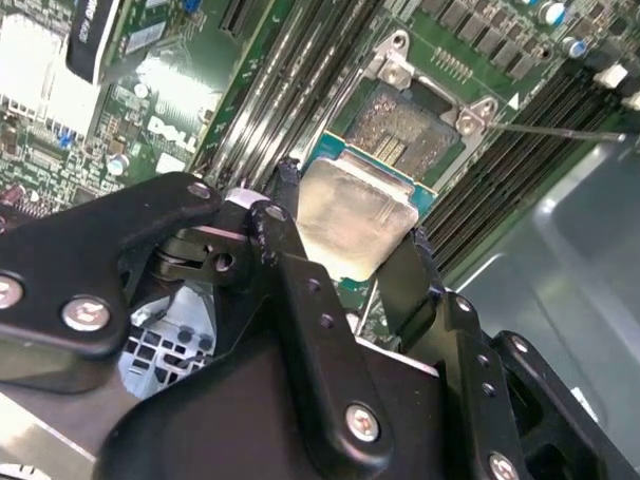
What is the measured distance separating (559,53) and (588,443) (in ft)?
0.580

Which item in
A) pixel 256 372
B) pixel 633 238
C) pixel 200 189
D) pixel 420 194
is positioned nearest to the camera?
pixel 256 372

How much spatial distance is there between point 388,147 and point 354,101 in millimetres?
29

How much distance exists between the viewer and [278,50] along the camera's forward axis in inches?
7.53

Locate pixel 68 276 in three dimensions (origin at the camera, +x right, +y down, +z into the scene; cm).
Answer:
(-3.9, 0.6, 6.4)

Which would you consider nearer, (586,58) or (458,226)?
(586,58)

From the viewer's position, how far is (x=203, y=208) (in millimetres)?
99

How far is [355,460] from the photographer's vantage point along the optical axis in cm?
5.6

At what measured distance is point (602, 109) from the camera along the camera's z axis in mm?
204

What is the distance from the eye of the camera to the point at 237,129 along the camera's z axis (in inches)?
8.33

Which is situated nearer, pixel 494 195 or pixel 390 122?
pixel 390 122

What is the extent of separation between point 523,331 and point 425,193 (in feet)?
0.366

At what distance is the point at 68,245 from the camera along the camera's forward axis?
6.9cm

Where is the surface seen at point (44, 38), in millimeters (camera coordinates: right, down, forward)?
(-122, -90, 184)

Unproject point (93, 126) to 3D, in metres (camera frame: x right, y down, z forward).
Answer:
(-0.115, -0.058, 0.212)

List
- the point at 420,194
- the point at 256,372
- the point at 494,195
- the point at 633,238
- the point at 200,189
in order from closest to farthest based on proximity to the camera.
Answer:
the point at 256,372
the point at 200,189
the point at 420,194
the point at 633,238
the point at 494,195

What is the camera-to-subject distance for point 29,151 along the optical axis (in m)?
0.222

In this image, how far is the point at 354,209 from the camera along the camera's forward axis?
14.2 centimetres

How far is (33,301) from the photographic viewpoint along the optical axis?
0.057 metres

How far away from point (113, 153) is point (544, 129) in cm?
22.4

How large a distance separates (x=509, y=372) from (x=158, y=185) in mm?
97

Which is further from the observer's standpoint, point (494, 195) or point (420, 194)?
point (494, 195)
